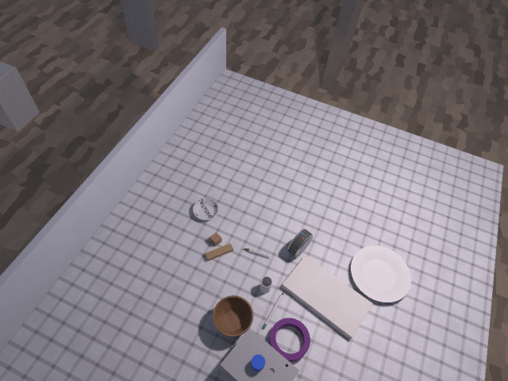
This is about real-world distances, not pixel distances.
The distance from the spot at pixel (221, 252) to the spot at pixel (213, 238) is 4.9 cm.
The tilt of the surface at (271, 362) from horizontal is 0 deg.
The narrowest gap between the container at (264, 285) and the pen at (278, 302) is 3.2 cm.
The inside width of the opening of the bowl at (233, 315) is 9.7 cm.
